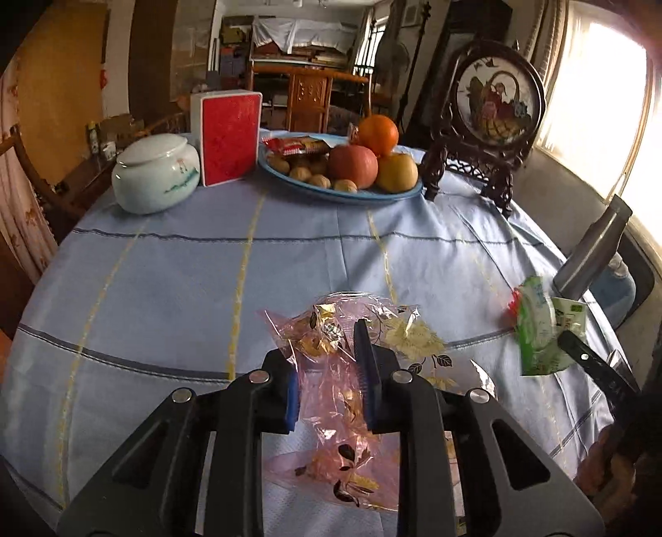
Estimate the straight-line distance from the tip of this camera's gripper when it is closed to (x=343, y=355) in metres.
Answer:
0.03

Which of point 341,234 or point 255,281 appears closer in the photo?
point 255,281

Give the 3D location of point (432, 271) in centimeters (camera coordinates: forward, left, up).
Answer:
(29.3, -12.2, -0.8)

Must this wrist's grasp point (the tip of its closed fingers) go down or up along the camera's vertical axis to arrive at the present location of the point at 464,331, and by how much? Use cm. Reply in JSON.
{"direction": "down", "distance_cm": 3.5}

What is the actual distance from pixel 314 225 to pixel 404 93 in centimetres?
235.8

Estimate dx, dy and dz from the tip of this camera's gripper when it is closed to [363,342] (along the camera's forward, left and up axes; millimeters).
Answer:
(-30, -13, 3)

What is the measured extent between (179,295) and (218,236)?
0.09 meters

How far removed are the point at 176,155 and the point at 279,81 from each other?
3599 millimetres

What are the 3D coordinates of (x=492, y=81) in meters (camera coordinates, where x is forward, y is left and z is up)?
(0.316, -0.305, 0.348)

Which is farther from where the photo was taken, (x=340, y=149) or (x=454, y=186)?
(x=454, y=186)

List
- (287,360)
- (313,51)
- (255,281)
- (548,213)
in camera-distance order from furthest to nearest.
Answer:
(313,51) > (548,213) > (255,281) > (287,360)

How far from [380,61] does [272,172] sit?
10.122 feet

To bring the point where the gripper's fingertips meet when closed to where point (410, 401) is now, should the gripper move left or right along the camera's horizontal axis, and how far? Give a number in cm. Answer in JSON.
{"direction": "right", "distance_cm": 2.3}

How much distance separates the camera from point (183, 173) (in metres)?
0.28

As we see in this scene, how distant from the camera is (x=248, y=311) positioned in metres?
0.21

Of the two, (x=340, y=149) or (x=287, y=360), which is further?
(x=340, y=149)

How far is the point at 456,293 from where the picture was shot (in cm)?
27.3

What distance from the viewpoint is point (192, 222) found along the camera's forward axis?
28.4cm

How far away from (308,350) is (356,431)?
42mm

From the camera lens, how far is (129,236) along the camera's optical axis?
24.5 centimetres

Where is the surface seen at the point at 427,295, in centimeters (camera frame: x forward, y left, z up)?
(26.2, -10.4, -3.4)

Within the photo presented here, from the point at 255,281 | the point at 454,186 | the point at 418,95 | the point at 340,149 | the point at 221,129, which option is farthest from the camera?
the point at 418,95

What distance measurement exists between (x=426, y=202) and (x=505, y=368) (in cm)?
31.5

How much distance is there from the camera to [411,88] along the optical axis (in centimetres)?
183.1

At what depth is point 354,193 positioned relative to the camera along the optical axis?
35.0 centimetres

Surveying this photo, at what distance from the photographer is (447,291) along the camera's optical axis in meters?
0.27

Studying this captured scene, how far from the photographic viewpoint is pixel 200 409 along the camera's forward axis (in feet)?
0.21
